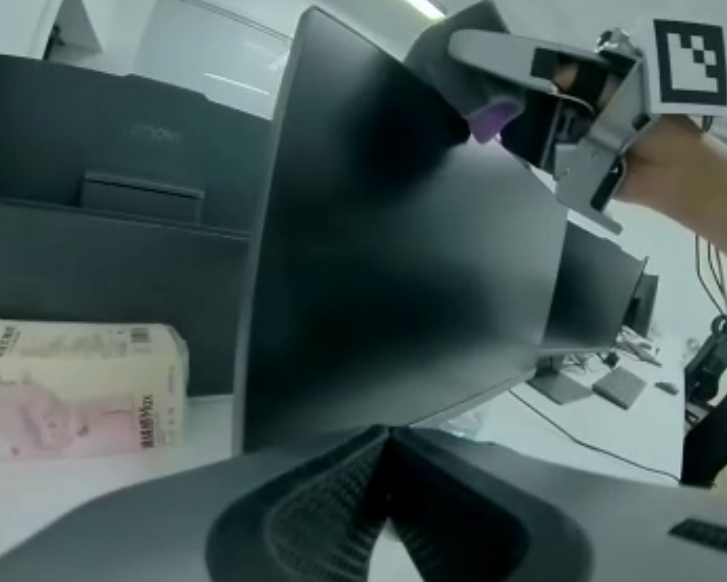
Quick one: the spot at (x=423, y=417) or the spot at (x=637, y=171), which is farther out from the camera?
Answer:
The spot at (x=423, y=417)
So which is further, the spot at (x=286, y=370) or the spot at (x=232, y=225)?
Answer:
The spot at (x=232, y=225)
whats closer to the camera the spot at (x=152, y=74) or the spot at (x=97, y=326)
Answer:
The spot at (x=97, y=326)
